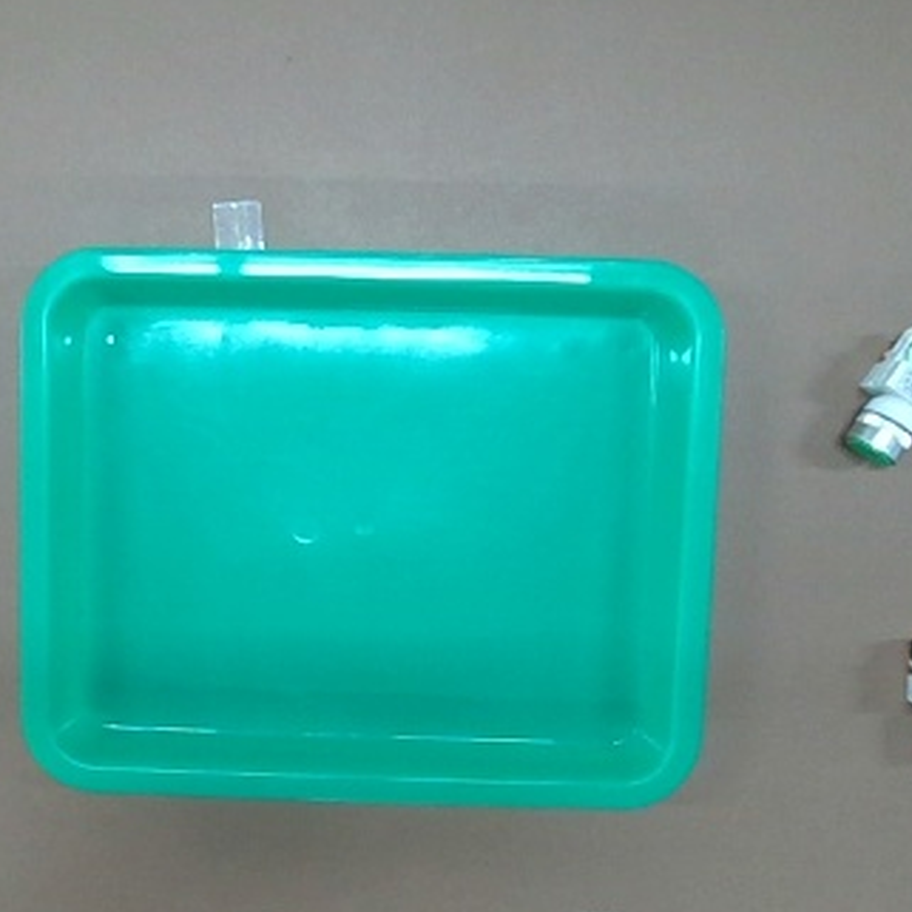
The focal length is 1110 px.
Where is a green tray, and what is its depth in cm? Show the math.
Position in the image: (365, 524)
Opposite edges: (18, 496), (716, 521)
Size in pixels = √((716 - 18)² + (521 - 496)²) = 698 px
True size ≈ 33.6 cm
Distance from the camera = focal length × true size / size in pixels = 1110 × 33.6 / 698 = 53.4 cm
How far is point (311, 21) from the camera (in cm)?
53.4
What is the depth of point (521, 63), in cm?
53.3
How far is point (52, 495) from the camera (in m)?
0.534
